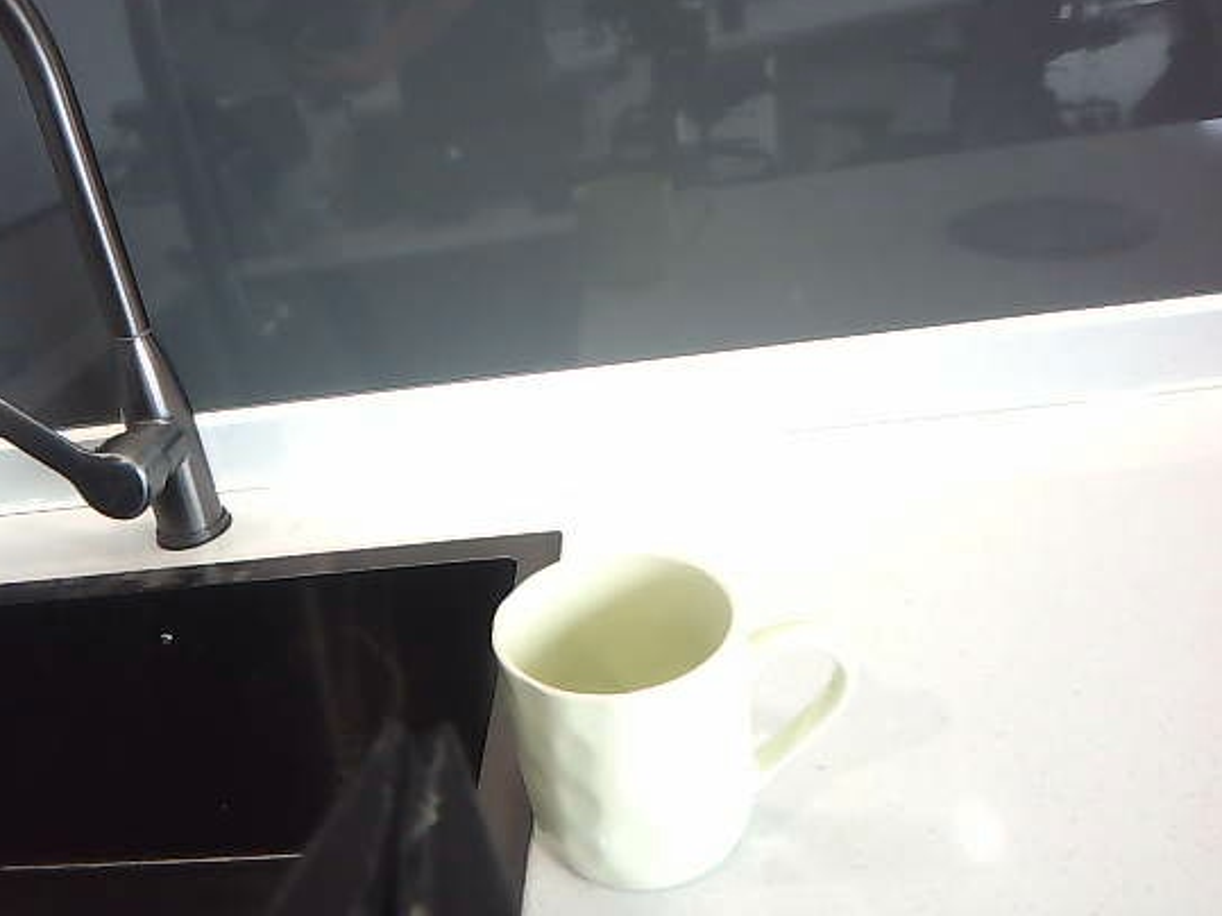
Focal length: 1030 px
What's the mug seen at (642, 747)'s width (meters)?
About 0.115m
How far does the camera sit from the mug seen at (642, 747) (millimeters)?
About 341mm
